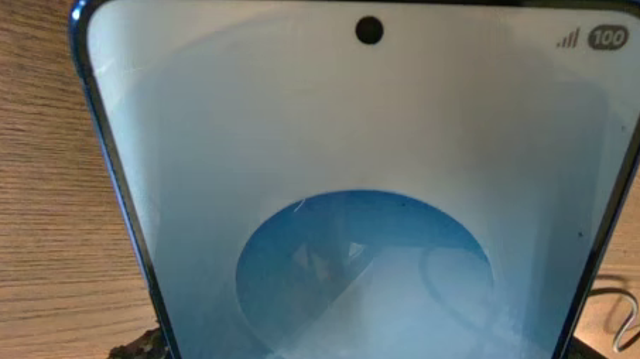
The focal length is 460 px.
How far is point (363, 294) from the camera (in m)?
0.076
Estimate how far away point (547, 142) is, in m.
0.061
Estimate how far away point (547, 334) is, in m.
0.079
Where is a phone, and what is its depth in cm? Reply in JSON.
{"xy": [375, 136], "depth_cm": 6.1}
